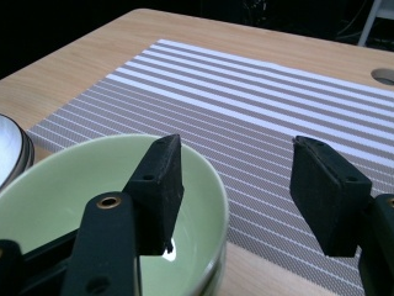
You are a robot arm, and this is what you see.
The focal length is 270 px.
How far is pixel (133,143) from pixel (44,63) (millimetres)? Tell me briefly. Straight-line distance, pixel (133,143) to pixel (44,63): 373 millimetres.
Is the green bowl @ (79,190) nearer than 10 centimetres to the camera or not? No.
